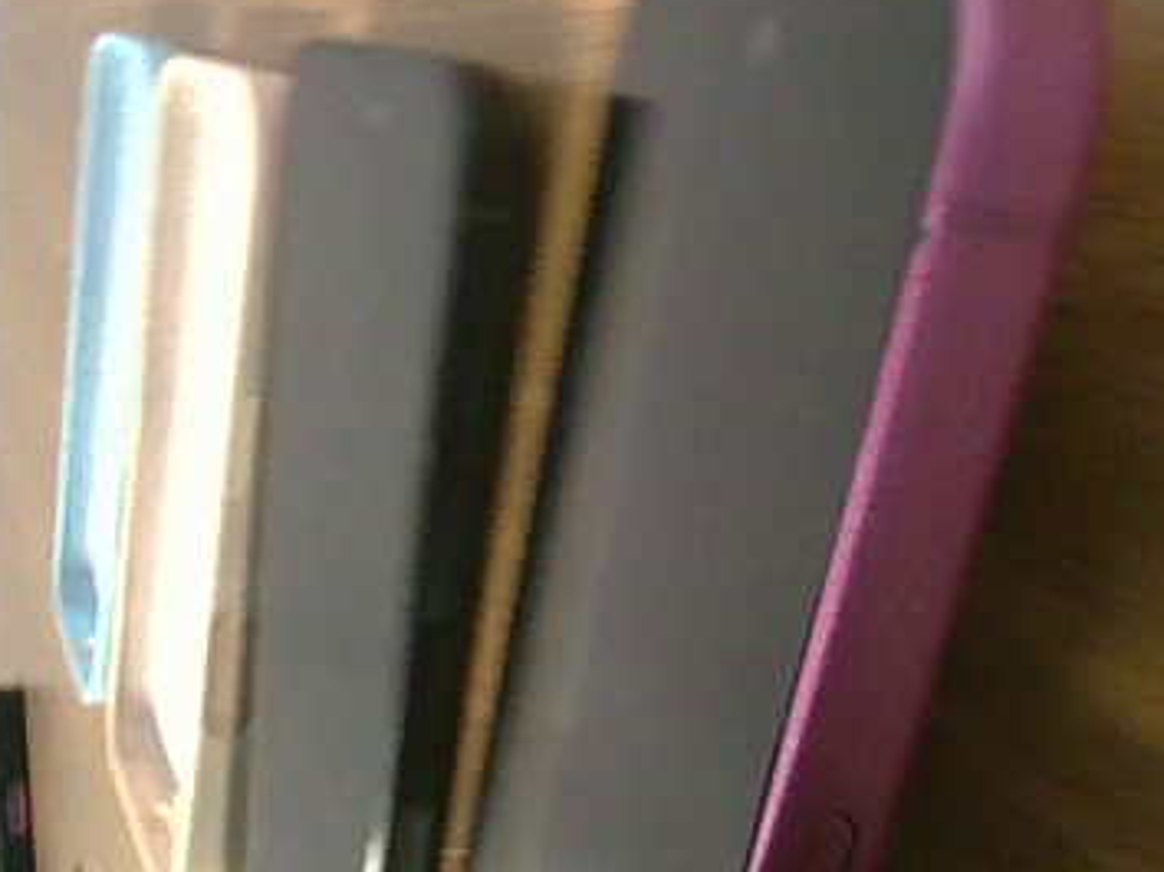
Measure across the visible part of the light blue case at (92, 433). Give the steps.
Physical size ≈ 15.3 cm
Endpoints: (69, 670), (132, 39)
Apparent size = sqrt((132 - 69)^2 + (670 - 39)^2) = 634 px
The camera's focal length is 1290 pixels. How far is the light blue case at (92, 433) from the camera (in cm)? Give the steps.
Distance from the camera = focal length * physical size / apparent size = 1290 * 15.3 / 634 = 31.1 cm
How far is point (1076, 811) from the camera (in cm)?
8.3
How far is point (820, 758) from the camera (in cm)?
6.8
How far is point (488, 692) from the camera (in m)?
0.155
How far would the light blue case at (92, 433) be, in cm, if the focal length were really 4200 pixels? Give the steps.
Distance from the camera = focal length * physical size / apparent size = 4200 * 15.3 / 634 = 101.4 cm
